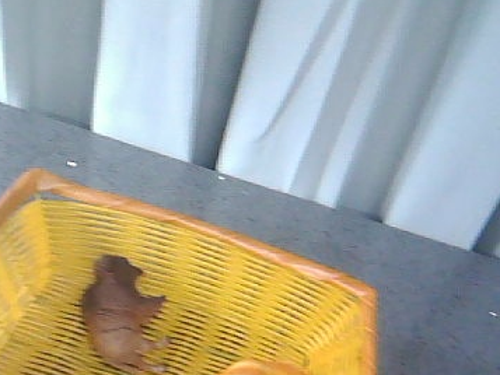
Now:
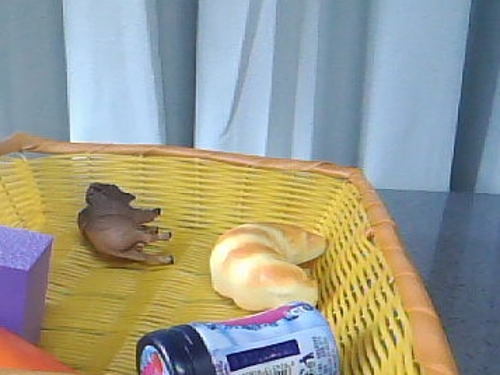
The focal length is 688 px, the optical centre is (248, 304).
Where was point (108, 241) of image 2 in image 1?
[107, 349]
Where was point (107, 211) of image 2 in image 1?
[112, 305]
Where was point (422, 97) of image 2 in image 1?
[473, 161]
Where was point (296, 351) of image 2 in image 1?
out of view
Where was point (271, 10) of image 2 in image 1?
[341, 40]
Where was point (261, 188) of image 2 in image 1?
[272, 283]
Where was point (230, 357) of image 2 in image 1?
out of view
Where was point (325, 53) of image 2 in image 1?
[388, 88]
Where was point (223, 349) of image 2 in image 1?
out of view
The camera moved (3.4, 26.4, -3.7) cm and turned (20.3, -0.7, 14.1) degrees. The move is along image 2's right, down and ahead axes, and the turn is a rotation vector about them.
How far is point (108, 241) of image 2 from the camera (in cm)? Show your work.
Same point in image 1: (107, 349)
Lens distortion: small
Without the rotation = (107, 349) rotated by (-20.3, 0.7, -14.1) degrees = (151, 645)
Parallax in y = 645 − 241 = 404 px
Pixels from centre = 645 − 304 = 341 px
Depth = (focal length × move down − pixels from centre × move ahead) ÷ parallax = (688 × 26.4 − 341 × (-3.7)) ÷ 404 = (18163.2 − (-1261.7)) ÷ 404 = 19424.9 ÷ 404 = 48.1 cm
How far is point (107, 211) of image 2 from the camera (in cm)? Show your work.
Same point in image 1: (112, 305)
Lens distortion: small
Without the rotation = (112, 305) rotated by (-20.3, 0.7, -14.1) degrees = (147, 593)
Parallax in y = 593 − 211 = 382 px
Pixels from centre = 593 − 304 = 289 px
Depth = (focal length × move down − pixels from centre × move ahead) ÷ parallax = (688 × 26.4 − 289 × (-3.7)) ÷ 382 = (18163.2 − (-1069.3)) ÷ 382 = 19232.5 ÷ 382 = 50.3 cm
